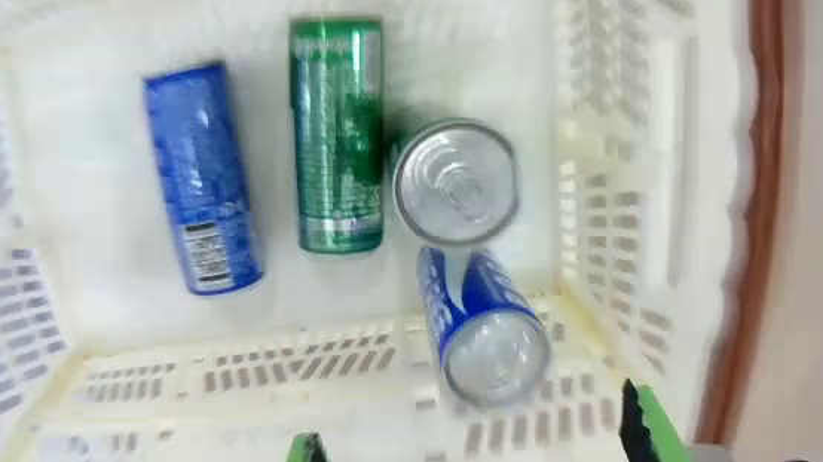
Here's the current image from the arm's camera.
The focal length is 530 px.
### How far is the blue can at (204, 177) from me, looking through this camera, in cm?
Somewhere near 26.6 centimetres.

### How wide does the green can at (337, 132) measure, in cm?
That'd be about 4.9 centimetres.

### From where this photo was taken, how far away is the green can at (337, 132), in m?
That's 0.269 metres.

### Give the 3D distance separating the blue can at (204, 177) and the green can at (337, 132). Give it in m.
~0.077 metres

